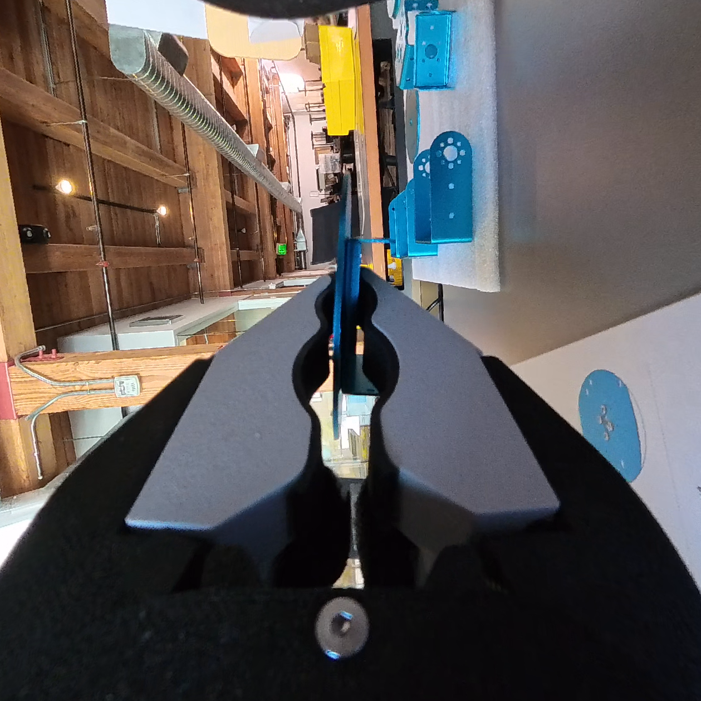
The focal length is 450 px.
<question>Compute the depth of pixel (436, 150) in camera coordinates.
1. 25.1 centimeters
2. 16.5 centimeters
3. 38.0 centimeters</question>
<answer>1</answer>
<question>Which is the more distant of pixel (522, 622) and pixel (426, 207)?
1. pixel (426, 207)
2. pixel (522, 622)</question>
<answer>1</answer>
<question>hey which is further back, pixel (341, 337) or pixel (565, 509)
1. pixel (565, 509)
2. pixel (341, 337)</question>
<answer>2</answer>
<question>I'm checking: pixel (53, 473) further than 500 centimeters from the camera?
1. Yes
2. No</question>
<answer>2</answer>
<question>In this picture, how far from the camera is pixel (16, 537)?
1. 243.3 centimeters
2. 131.6 centimeters</question>
<answer>1</answer>
<question>How far is pixel (522, 622) to pixel (436, 150)?
1. 17.4 centimeters
2. 24.9 centimeters</question>
<answer>2</answer>
